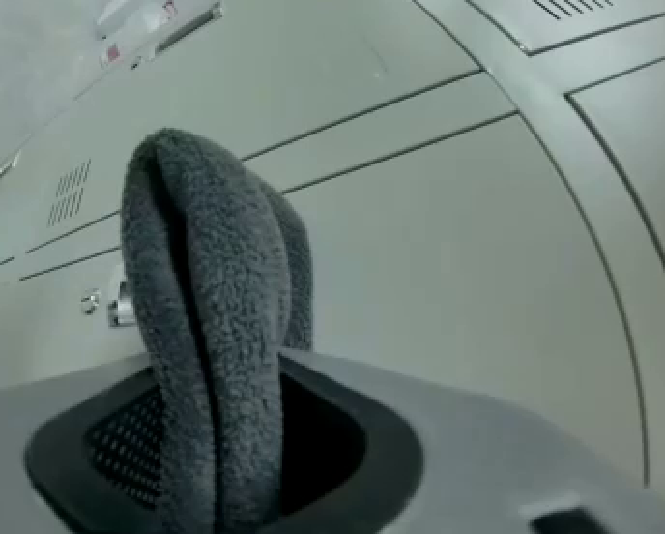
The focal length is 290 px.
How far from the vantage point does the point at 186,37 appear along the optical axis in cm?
21.8

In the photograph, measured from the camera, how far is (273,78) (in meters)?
0.169

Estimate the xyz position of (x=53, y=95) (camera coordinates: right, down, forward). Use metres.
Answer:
(-0.929, -0.573, 0.572)

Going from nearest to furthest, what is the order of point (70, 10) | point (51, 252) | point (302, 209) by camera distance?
1. point (302, 209)
2. point (51, 252)
3. point (70, 10)

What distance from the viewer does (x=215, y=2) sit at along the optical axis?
0.224 meters

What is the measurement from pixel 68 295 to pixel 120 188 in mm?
97

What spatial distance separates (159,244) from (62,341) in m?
0.176

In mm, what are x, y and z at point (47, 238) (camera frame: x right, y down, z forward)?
(-266, -14, 190)

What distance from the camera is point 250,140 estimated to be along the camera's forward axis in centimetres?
16.1

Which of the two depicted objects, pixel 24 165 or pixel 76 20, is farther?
pixel 76 20

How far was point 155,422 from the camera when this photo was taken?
6.9cm

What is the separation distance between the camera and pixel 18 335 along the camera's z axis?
169mm

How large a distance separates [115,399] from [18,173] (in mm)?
496

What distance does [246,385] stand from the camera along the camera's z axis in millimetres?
70

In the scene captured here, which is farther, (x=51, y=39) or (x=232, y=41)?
(x=51, y=39)

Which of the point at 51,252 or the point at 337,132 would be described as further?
the point at 51,252

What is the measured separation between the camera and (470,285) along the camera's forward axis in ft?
0.392

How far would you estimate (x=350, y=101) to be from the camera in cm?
15.1

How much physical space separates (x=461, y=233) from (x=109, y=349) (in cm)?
19.9

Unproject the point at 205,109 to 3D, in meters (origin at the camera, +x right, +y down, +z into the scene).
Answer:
(-0.087, -0.115, 0.178)

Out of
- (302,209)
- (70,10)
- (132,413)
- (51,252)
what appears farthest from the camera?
(70,10)

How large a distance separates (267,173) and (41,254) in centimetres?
24.4

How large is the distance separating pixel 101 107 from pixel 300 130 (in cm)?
27.4
